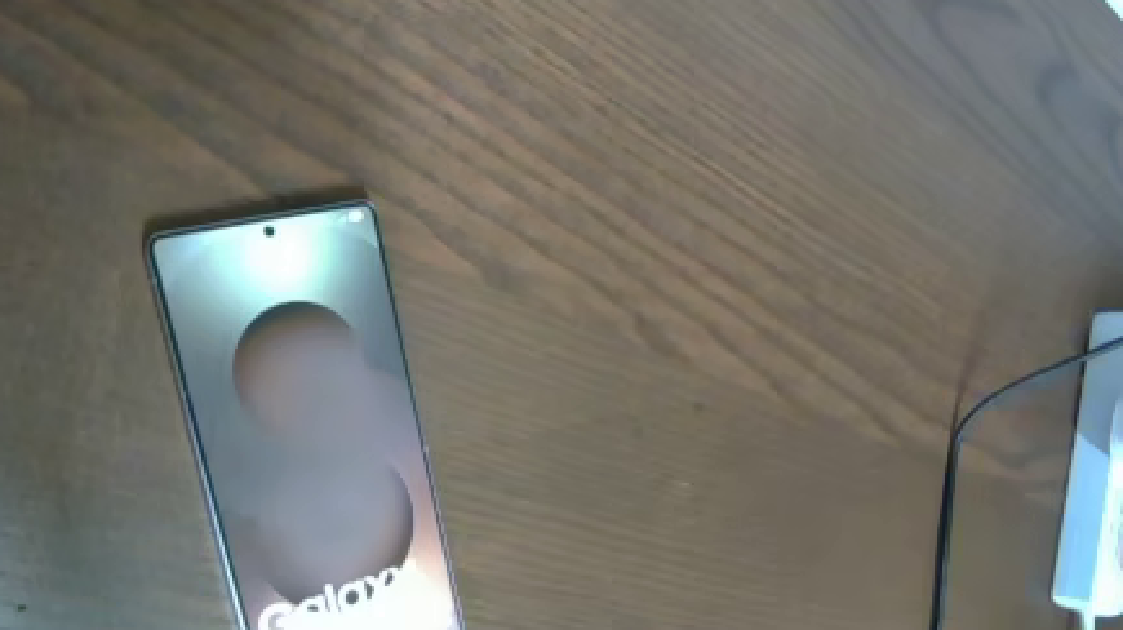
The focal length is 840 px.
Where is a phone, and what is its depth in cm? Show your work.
Position in the image: (272, 282)
Opposite edges: (202, 479), (419, 433)
Size in pixels = sqrt((419 - 202)^2 + (479 - 433)^2) = 222 px
Physical size: about 7.6 cm
Depth = focal length * physical size / size in pixels = 840 * 7.6 / 222 = 28.8 cm
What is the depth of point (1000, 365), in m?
0.518
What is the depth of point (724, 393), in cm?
39.1
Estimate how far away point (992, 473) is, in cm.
51.8
